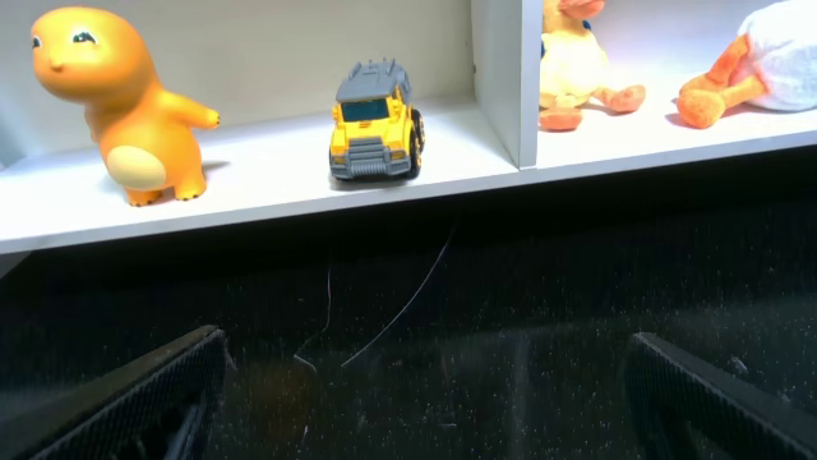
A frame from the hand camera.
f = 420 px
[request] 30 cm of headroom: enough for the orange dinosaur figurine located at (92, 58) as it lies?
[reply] Yes
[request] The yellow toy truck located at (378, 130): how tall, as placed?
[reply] 7.0 cm
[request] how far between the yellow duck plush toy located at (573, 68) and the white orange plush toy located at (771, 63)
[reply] 13.2 cm
